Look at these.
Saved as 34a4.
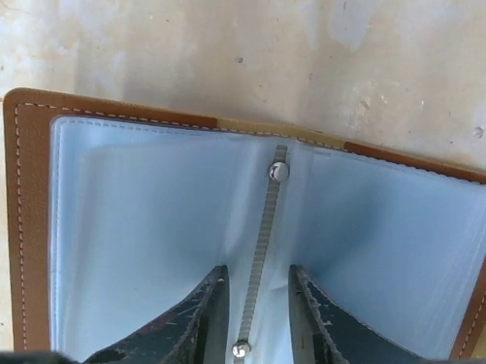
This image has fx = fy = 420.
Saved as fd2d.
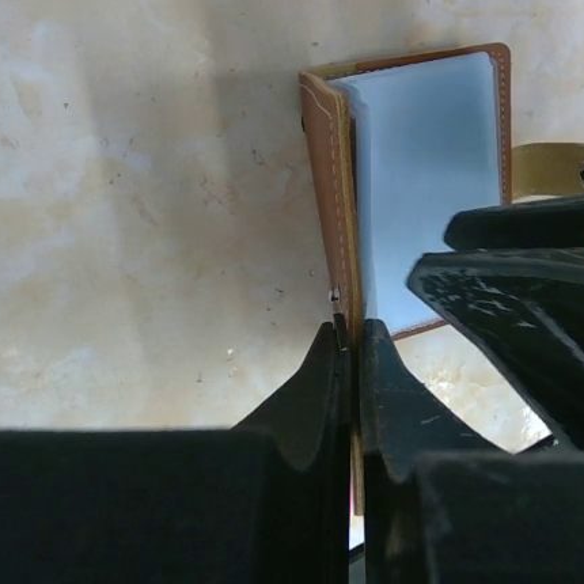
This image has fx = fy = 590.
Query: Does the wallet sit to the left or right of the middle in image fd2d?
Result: right
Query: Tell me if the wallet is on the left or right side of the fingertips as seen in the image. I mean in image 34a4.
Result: left
